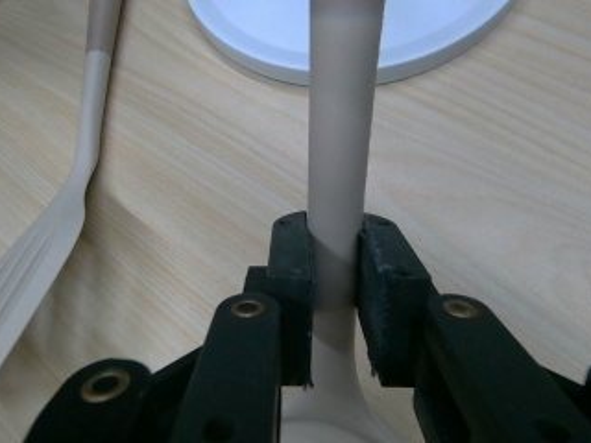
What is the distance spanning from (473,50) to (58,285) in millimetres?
245

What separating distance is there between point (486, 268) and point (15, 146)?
0.261 metres

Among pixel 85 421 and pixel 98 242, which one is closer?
pixel 85 421

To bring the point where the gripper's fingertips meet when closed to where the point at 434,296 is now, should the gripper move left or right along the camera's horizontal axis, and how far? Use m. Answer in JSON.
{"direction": "right", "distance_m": 0.017}

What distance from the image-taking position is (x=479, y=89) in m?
0.201

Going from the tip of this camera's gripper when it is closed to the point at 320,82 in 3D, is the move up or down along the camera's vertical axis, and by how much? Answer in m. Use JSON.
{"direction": "up", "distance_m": 0.033}

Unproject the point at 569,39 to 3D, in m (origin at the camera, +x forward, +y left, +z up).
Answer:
(0.203, -0.140, 0.093)

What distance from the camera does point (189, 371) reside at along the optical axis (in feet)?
0.220

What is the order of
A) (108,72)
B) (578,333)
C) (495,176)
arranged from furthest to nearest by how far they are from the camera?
1. (108,72)
2. (495,176)
3. (578,333)

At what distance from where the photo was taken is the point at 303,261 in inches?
3.14

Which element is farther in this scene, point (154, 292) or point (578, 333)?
point (154, 292)

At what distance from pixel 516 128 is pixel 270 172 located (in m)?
0.121

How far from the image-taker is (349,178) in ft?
0.278

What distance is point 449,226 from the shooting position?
0.181 meters

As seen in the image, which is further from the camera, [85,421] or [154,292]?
[154,292]

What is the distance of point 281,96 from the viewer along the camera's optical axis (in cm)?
21.6

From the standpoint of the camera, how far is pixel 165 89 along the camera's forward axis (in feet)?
0.754

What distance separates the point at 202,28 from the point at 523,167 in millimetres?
188

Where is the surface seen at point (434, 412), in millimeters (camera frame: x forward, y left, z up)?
(69, -24, -33)

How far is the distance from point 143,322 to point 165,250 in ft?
0.116

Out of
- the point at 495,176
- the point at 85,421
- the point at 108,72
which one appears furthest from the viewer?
the point at 108,72

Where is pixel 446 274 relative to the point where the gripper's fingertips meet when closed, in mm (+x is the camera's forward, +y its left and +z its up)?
(63, -57, -17)

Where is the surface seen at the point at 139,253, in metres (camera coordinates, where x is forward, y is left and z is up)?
(0.200, 0.078, -0.016)

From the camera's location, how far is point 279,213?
19.5 cm

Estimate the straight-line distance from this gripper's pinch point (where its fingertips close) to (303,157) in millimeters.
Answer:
98

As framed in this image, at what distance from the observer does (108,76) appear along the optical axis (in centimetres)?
23.5

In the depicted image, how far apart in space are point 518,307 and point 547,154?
0.242 ft
